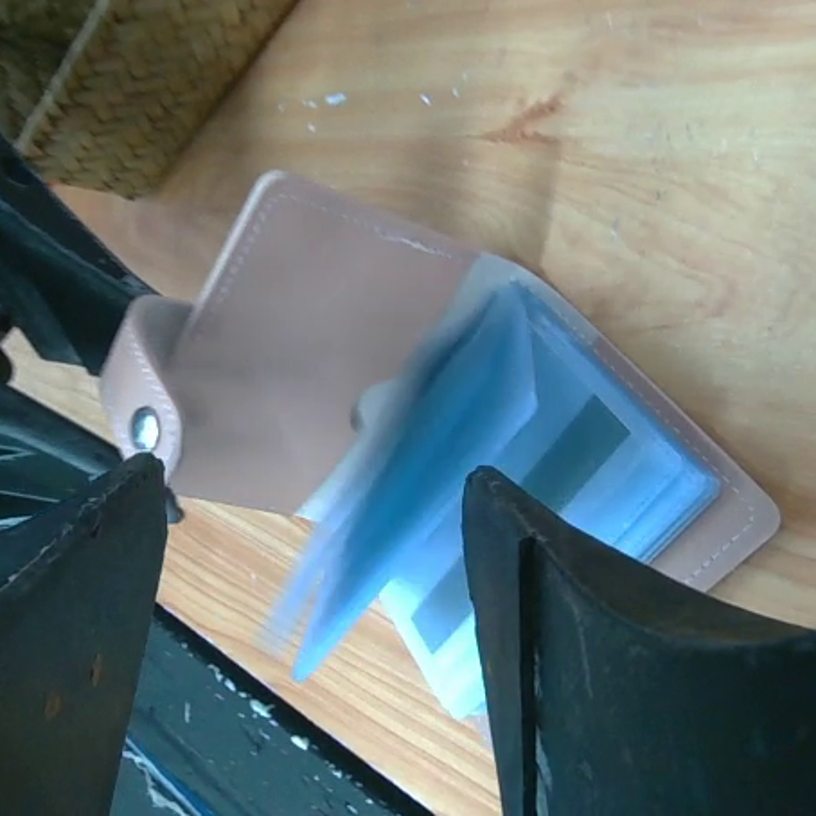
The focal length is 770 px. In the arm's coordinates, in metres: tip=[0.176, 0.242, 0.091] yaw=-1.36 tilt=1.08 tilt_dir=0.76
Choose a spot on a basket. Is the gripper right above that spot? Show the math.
Basket: at (114, 38)
Going straight down, the gripper lands at: (440, 455)
Gap right in the picture ≈ -0.115 m
Gap up in the picture ≈ 0.125 m
Picture right, in the arm's axes = (cos(yaw), sin(yaw)) = (cos(-1.36), sin(-1.36)) = (0.209, -0.978)
Picture up, in the arm's axes = (-sin(yaw), cos(yaw)) = (0.978, 0.209)
Move = gap right · picture right + gap up · picture up = -0.115 · (0.209, -0.978) + 0.125 · (0.978, 0.209) = (0.098, 0.139) m
Goal = tip + move = (0.176, 0.242) + (0.098, 0.139) = (0.274, 0.381) m
Length of the move = √(0.098² + 0.139²) = 0.170 m
Lined up (within 0.02 m)? 0.170 ≥ 0.02, so no
